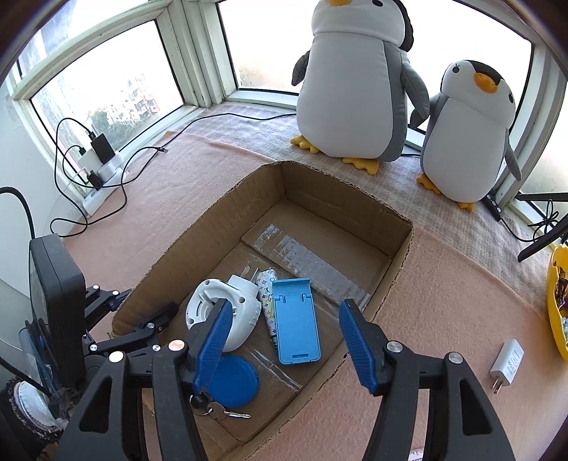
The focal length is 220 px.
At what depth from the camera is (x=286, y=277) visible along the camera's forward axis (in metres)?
0.222

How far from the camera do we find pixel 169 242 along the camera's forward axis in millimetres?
269

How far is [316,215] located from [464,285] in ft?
0.672

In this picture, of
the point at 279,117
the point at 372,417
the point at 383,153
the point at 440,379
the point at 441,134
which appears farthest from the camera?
the point at 279,117

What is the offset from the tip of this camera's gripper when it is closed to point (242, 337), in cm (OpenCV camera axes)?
(-3.4, 3.6, 3.3)

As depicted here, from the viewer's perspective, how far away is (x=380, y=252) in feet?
0.726

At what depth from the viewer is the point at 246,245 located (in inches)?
9.79

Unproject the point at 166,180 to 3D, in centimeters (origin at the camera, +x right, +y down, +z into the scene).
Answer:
(-21.5, -12.0, 34.3)

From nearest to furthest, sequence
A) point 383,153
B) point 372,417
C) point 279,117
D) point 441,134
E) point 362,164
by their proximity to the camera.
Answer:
point 372,417 → point 441,134 → point 383,153 → point 362,164 → point 279,117

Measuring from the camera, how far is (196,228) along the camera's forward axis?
0.200 metres

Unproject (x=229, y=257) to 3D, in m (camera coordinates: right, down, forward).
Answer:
(-0.063, 0.012, 0.244)

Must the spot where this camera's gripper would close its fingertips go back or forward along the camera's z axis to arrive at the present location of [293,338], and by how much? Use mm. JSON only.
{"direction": "forward", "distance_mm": 47}

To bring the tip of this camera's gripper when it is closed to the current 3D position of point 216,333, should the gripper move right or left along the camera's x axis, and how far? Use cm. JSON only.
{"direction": "left", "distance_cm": 3.1}

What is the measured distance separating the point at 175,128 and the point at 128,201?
9.68 inches

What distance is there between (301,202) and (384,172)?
0.146 metres

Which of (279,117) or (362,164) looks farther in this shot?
(279,117)

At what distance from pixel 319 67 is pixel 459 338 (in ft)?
1.215

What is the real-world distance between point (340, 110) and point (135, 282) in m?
0.362

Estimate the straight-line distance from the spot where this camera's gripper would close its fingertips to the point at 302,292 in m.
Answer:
0.072

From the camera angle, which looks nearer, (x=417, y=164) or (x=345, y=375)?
(x=345, y=375)

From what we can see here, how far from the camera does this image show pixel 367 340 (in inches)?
3.06

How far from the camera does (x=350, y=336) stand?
92 mm

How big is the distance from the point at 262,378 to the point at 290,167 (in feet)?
0.707

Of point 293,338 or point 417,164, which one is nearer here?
point 293,338

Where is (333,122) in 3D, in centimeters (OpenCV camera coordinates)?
(6.7, -17.3, 26.5)

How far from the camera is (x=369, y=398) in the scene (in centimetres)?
15.6

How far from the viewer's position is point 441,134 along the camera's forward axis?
20.2cm
